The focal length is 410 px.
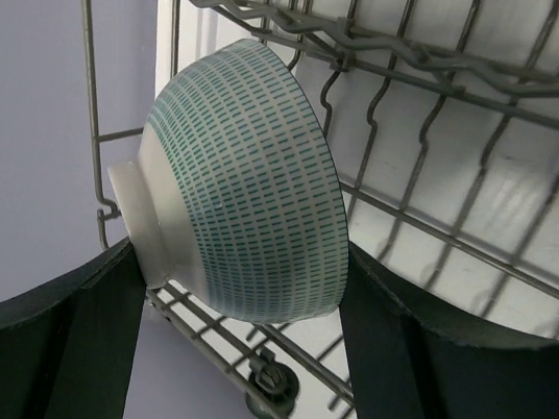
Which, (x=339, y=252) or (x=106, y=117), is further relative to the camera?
(x=106, y=117)

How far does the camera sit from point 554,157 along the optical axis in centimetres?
17.5

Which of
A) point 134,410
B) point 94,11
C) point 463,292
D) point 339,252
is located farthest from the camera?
point 134,410

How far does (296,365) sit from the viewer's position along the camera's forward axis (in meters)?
0.332

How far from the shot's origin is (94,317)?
9.7 centimetres

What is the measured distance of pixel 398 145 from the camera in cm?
21.9

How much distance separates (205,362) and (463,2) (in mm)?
418

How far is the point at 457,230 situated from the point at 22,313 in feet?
0.645

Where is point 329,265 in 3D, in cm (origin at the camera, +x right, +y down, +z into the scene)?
(1.5, 1.6, 12.2)

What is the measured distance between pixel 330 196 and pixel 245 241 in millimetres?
28

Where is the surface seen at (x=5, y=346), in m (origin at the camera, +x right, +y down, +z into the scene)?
(-0.044, 0.022, 0.063)

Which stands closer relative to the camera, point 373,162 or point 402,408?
point 402,408

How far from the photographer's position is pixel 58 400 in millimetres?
80

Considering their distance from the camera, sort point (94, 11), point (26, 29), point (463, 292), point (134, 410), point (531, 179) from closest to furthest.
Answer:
point (531, 179) → point (463, 292) → point (26, 29) → point (94, 11) → point (134, 410)

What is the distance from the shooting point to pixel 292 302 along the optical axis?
0.130 meters

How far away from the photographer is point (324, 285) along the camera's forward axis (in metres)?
0.126

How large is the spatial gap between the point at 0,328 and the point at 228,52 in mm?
96

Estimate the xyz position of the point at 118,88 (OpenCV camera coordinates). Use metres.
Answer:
(-0.129, -0.098, 0.320)

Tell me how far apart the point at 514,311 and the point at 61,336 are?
20.7 cm

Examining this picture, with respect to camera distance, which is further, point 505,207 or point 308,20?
point 308,20

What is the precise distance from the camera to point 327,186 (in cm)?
11.4

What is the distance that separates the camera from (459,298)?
0.225 m

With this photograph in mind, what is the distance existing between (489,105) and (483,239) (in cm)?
6.6
